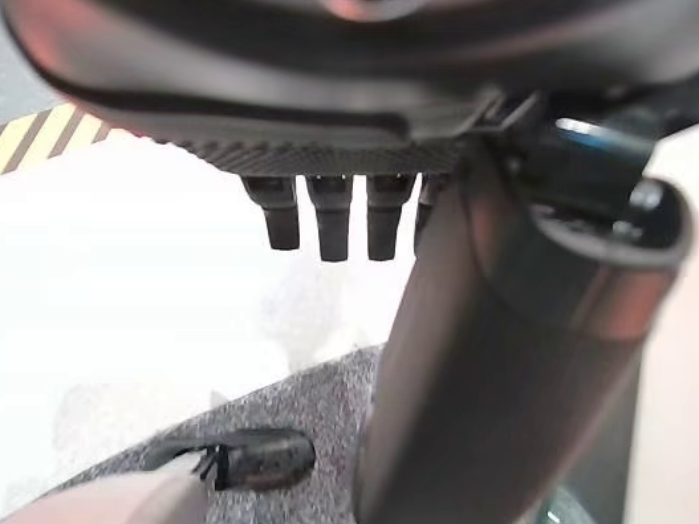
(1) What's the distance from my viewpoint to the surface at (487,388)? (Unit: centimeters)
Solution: 5.0 cm.
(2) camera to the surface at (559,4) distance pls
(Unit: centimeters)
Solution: 4.5 cm.
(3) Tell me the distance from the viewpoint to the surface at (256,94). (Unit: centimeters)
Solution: 5.5 cm.
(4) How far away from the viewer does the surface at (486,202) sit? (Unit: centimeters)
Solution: 4.8 cm.
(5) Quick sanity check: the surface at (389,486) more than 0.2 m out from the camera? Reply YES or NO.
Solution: NO.
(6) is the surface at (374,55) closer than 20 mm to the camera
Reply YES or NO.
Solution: NO.
